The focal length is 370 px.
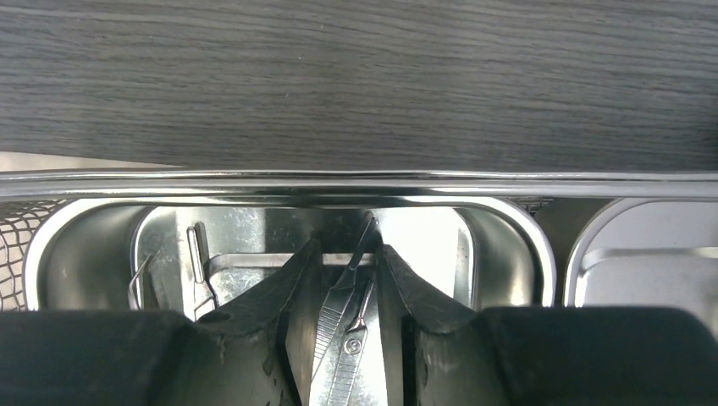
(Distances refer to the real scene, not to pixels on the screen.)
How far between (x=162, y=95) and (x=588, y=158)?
0.186m

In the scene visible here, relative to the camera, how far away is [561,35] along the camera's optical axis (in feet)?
0.508

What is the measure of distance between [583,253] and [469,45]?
0.311 ft

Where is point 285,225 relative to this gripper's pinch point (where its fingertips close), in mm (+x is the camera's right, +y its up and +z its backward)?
(-26, 11, -4)

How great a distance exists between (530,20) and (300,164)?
0.377ft

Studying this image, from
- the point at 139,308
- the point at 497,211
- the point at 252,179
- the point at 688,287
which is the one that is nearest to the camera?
the point at 252,179

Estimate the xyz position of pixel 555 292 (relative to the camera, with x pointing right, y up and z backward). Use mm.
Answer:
(66, -28, -120)

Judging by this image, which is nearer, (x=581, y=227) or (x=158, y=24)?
(x=581, y=227)

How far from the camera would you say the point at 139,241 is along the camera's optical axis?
0.484ft

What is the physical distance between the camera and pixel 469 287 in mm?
160

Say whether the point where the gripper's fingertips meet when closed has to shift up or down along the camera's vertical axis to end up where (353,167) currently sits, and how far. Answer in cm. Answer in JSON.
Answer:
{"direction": "up", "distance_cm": 3.5}

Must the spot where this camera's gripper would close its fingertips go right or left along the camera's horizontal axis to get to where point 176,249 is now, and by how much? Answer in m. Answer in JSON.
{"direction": "left", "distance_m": 0.070}

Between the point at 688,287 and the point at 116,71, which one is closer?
the point at 116,71

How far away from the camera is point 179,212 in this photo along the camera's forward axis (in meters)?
0.148

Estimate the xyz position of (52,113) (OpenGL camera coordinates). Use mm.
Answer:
(-123, 38, -148)

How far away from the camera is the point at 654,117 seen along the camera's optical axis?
16.2 centimetres

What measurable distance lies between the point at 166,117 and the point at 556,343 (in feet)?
0.525

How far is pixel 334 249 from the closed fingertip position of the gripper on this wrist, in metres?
0.008

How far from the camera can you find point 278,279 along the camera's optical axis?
0.102 meters

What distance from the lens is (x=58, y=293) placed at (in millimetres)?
110

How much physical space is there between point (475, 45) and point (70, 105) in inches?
6.65

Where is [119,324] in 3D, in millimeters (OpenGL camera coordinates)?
(-22, -11, -34)

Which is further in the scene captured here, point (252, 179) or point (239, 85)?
point (239, 85)

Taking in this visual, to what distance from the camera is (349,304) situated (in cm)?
15.8

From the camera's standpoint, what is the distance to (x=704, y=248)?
0.539ft

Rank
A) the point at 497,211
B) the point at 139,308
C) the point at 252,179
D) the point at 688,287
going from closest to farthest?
the point at 252,179
the point at 497,211
the point at 139,308
the point at 688,287

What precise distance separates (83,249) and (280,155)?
77 mm
